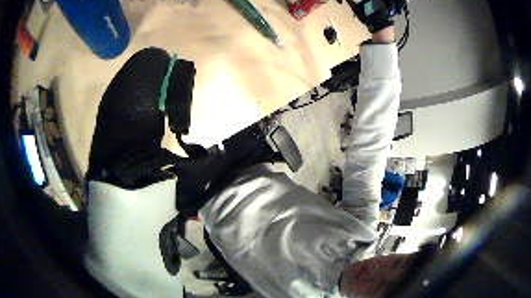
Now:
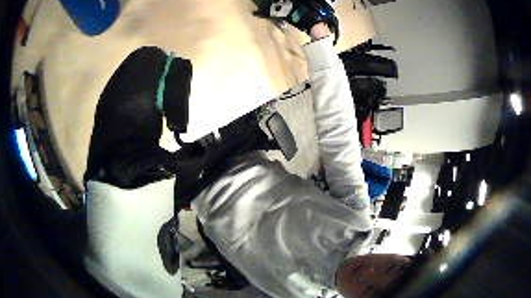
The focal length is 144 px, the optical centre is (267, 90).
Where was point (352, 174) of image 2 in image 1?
moved
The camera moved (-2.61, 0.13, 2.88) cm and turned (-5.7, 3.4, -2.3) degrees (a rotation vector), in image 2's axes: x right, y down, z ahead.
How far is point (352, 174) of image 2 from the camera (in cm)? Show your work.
Match in image 1: it moved, so can't triangulate
Depth ≈ 28.7 cm
